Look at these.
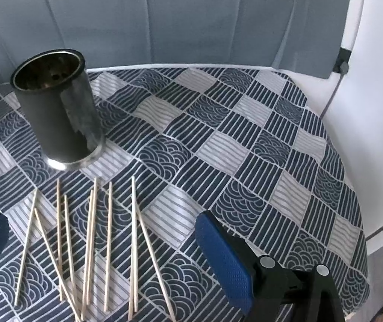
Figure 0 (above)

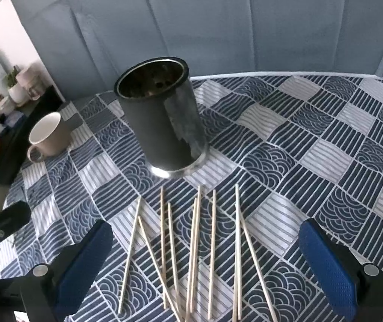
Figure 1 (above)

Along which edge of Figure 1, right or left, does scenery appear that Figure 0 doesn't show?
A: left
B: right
A: left
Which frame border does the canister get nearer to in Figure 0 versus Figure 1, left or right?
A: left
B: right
A: left
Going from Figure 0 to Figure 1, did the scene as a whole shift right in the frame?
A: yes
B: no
A: yes
